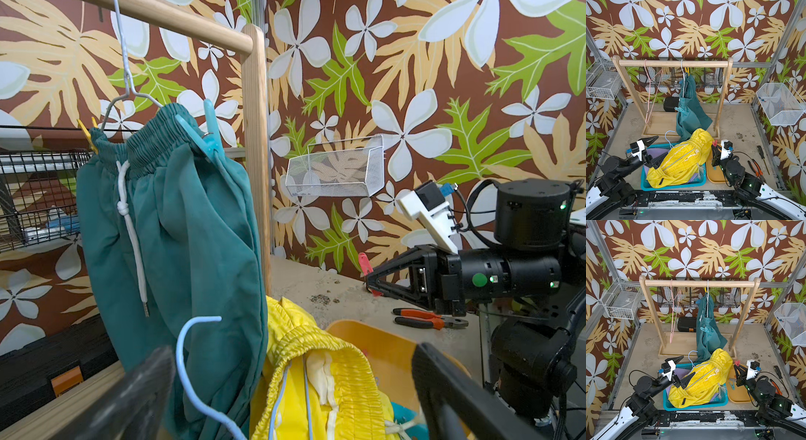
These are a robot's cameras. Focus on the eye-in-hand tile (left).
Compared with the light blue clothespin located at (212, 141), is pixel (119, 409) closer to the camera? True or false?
True
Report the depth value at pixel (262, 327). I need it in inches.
9.3 in
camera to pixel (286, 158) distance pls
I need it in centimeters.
92.8 cm
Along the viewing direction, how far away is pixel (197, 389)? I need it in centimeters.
25.9 cm
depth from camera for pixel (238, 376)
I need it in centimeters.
28.6 cm
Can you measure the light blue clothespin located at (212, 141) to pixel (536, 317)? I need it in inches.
19.1 in
